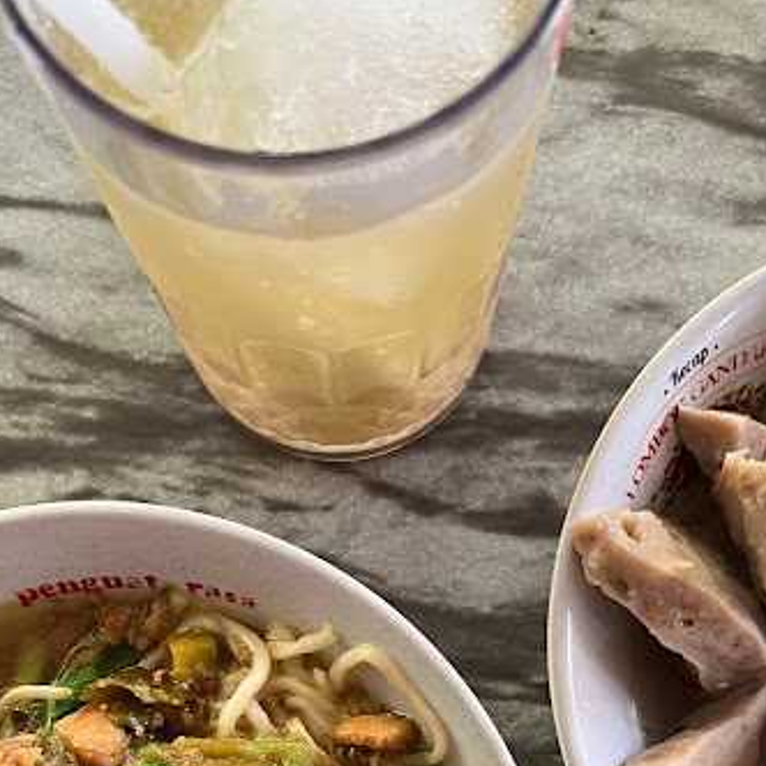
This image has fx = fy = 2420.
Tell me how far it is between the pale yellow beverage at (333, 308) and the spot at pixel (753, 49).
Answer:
13.2cm.
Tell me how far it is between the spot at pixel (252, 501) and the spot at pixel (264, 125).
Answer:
10.8cm.
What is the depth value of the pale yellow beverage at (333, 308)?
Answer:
42.5cm.
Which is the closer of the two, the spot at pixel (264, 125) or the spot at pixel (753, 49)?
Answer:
The spot at pixel (264, 125).
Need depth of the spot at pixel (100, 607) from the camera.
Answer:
46.1cm.
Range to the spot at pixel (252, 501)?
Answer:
49.0cm.
